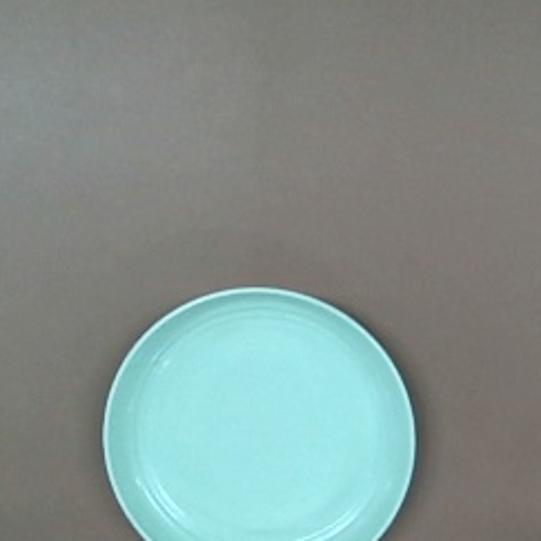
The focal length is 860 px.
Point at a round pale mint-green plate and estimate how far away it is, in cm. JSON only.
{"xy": [257, 426], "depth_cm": 56.8}
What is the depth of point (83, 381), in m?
0.57
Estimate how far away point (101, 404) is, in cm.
57.2
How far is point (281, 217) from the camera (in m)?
0.55
